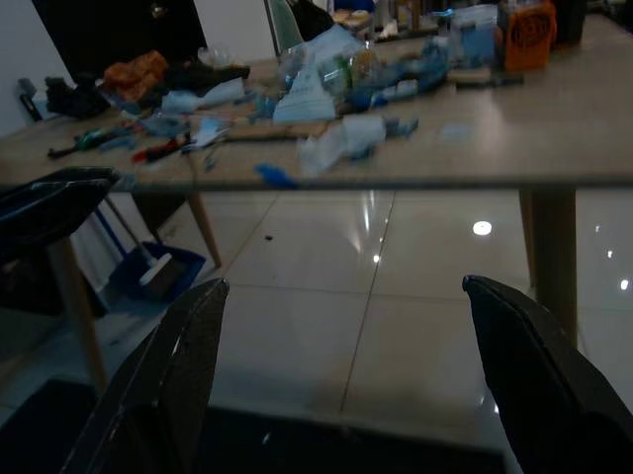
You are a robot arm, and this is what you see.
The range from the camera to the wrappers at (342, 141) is 18.1 inches.
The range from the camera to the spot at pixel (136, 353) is 3.0 inches.
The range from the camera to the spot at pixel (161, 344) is 3.0 inches.
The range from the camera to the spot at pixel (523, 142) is 15.3 inches.
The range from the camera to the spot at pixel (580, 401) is 2.6 inches.
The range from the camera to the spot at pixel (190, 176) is 19.5 inches.
